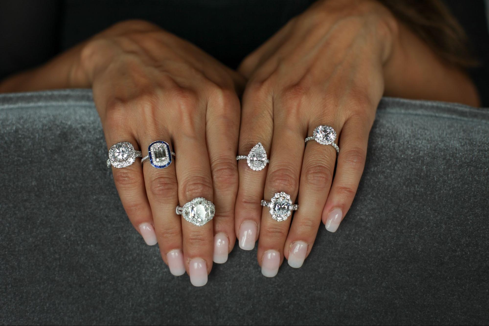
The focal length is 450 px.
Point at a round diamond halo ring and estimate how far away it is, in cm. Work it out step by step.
Location: (122, 155)
Endpoints: (107, 160), (140, 150)
Size in pixels = √((140 - 107)² + (160 - 150)²) = 34 px
True size ≈ 1.9 cm
Distance = focal length × true size / size in pixels = 450 × 1.9 / 34 = 25.1 cm
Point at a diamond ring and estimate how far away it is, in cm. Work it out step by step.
Location: (197, 211)
Endpoints: (176, 211), (215, 210)
Size in pixels = √((215 - 176)² + (211 - 210)²) = 39 px
True size ≈ 2.1 cm
Distance = focal length × true size / size in pixels = 450 × 2.1 / 39 = 24.2 cm
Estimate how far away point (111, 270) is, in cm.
25.3
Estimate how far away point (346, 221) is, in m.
0.259
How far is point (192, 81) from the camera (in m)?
0.277
